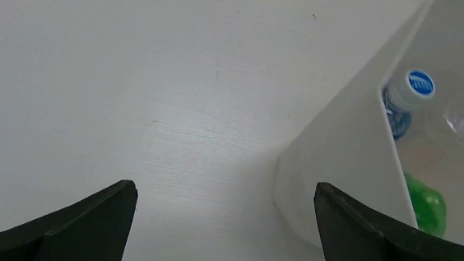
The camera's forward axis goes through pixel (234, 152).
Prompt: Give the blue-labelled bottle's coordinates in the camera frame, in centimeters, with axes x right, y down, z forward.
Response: (15.4, -5.1, 28.6)

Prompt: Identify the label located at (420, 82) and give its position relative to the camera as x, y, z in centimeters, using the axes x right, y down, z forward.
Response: (16.4, -6.1, 28.2)

